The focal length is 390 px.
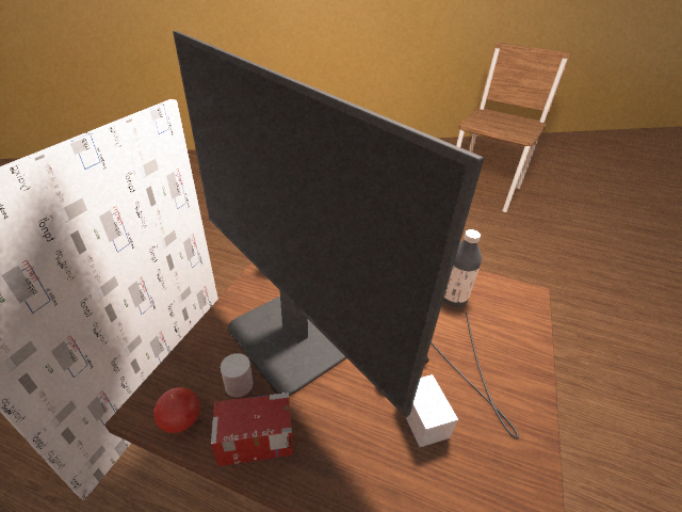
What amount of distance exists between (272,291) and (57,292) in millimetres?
469

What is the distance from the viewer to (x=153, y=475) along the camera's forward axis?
3.826 ft

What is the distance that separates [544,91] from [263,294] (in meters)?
2.288

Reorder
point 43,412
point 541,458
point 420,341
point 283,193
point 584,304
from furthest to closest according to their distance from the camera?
point 584,304, point 43,412, point 541,458, point 283,193, point 420,341

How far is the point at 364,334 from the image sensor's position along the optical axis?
536mm

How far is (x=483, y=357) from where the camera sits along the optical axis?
78.4 cm

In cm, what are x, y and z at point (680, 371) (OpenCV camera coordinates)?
(134.5, 45.8, 155.0)

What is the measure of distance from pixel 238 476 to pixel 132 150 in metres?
0.779

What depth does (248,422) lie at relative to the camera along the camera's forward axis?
581 mm

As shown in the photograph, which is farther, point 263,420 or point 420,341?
point 263,420

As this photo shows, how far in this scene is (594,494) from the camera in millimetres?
1179

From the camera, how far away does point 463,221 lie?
13.34 inches

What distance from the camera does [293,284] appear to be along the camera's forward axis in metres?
0.660

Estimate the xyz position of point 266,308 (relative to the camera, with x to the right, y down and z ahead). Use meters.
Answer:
(-0.161, 0.114, 0.849)

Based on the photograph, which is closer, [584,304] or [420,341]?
[420,341]

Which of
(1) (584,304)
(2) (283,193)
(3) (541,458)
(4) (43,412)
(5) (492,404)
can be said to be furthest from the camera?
(1) (584,304)

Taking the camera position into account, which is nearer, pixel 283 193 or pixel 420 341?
pixel 420 341

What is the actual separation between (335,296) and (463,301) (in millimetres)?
431

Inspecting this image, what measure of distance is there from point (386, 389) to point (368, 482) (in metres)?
0.162

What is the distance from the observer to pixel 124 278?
103.6 centimetres

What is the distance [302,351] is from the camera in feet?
2.506

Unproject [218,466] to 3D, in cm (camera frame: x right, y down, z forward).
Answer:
(-18.7, 32.2, 59.9)

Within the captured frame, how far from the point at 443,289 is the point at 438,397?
1.077 feet
